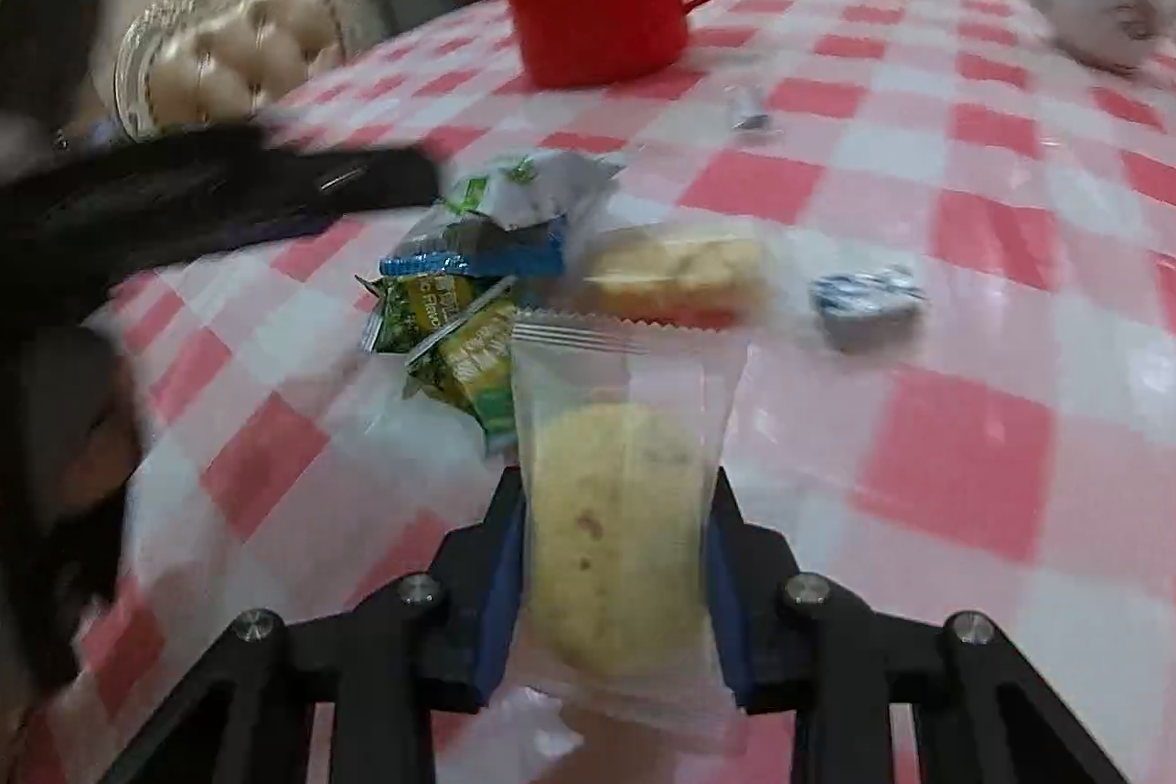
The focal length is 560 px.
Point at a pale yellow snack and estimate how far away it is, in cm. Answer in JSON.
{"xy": [614, 598], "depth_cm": 9.4}
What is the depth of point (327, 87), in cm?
63.1
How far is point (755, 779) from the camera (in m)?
0.09
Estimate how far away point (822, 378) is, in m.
0.16
